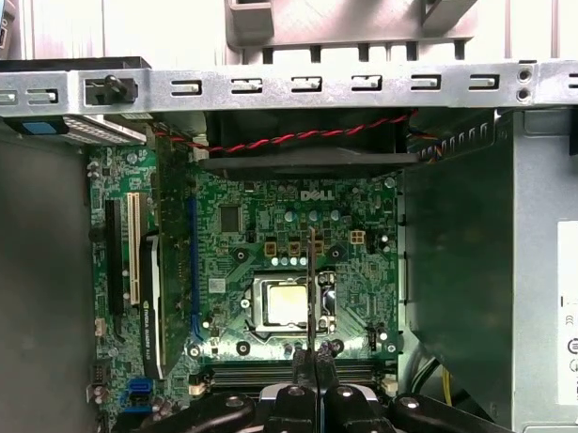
farther from viewpoint the spot at pixel (227, 107) vs the spot at pixel (462, 23): the spot at pixel (462, 23)
true distance the spot at pixel (252, 349) to the CPU seen at (283, 303): 0.047 meters
the spot at pixel (506, 46) z-depth: 0.303 meters
sensor-to-CPU seen at (283, 303) distance: 0.292 meters
